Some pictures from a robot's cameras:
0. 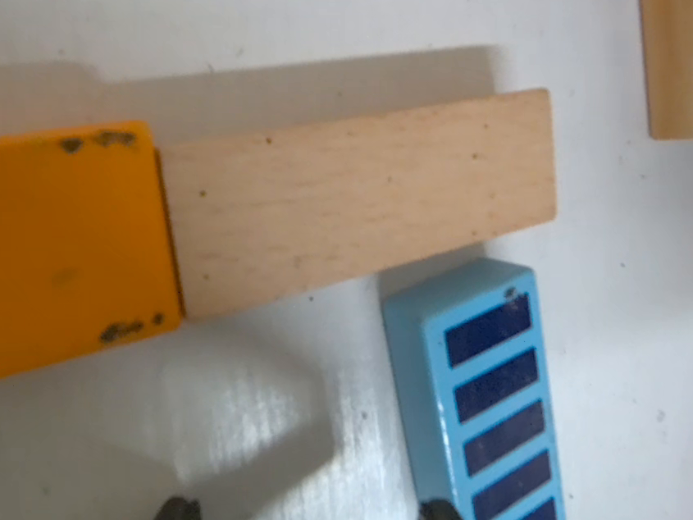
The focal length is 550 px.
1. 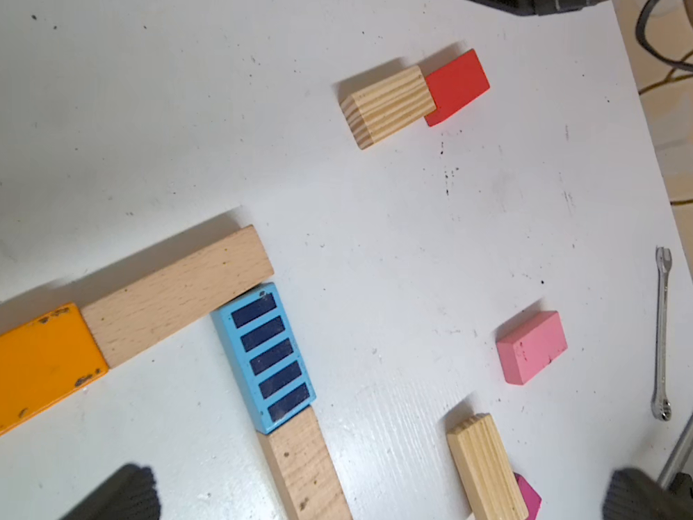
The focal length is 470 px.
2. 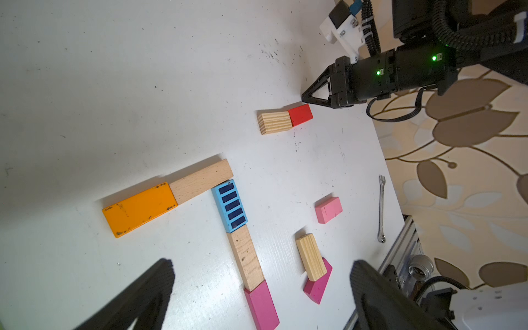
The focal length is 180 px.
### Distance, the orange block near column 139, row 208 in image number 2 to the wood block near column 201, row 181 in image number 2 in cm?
6.5

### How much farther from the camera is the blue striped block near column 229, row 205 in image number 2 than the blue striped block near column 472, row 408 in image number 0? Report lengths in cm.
12.8

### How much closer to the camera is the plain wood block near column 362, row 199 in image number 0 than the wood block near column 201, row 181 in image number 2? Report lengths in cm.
12.9

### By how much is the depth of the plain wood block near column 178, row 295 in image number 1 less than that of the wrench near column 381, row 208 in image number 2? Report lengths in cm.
28.3

